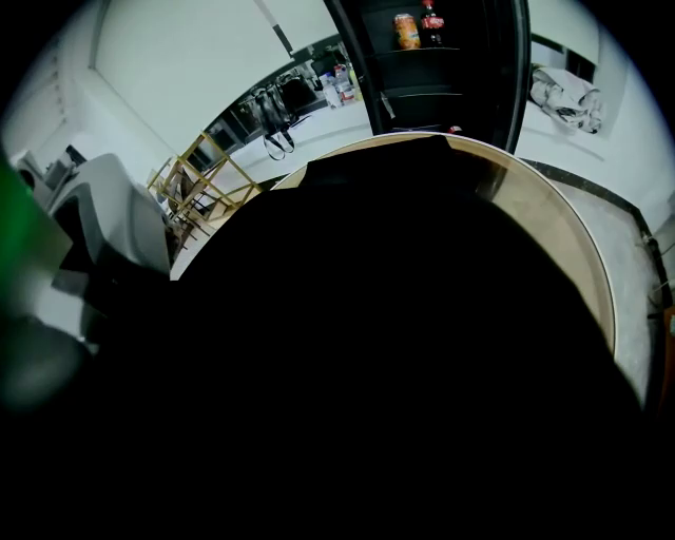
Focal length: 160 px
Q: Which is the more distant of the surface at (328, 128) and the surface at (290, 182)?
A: The surface at (328, 128)
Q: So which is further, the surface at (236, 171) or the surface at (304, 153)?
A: The surface at (236, 171)
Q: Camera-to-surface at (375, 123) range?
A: 0.372 m
